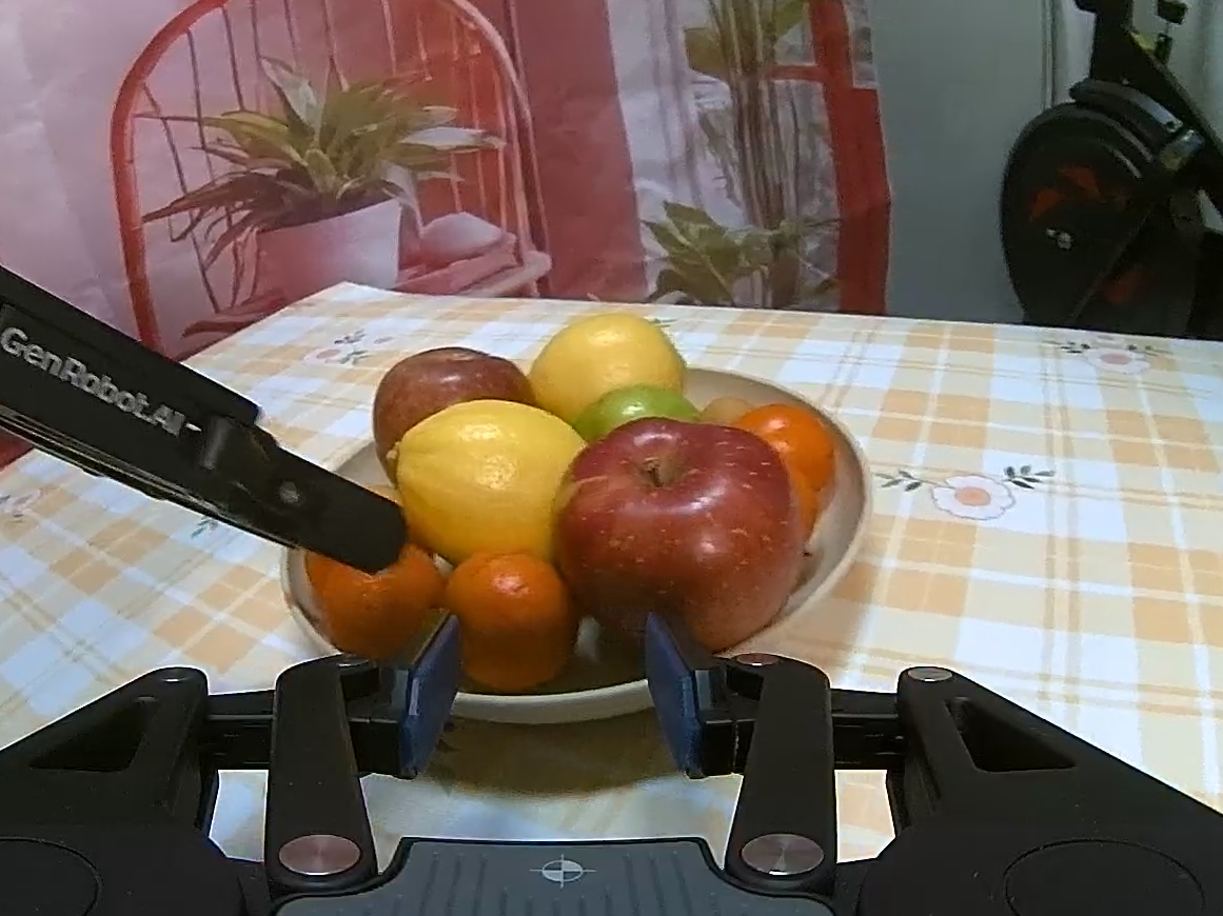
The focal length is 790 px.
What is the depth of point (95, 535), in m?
0.343
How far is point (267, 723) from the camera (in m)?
0.086
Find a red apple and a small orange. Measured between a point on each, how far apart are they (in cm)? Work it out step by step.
Red apple: at (679, 519), depth ~ 17.2 cm
Small orange: at (802, 438), depth ~ 24.8 cm
Offset across the image ~ 5.6 cm
Depth offset = 24.8 - 17.2 = 7.6 cm
Straight-line distance = sqrt(offset across the image**2 + depth offset**2) = sqrt(5.6**2 + 7.6**2) = 9.4 cm
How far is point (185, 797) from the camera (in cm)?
6.9
